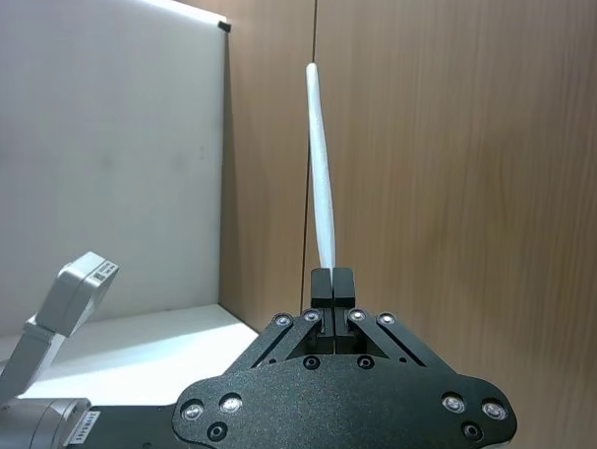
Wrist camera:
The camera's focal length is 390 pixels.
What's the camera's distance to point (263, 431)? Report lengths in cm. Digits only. 10
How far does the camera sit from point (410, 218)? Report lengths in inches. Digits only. 18
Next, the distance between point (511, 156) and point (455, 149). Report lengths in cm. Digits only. 6
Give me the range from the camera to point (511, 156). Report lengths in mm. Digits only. 363
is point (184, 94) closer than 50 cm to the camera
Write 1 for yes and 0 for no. 0
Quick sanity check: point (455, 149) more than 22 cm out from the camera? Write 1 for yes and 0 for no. 1
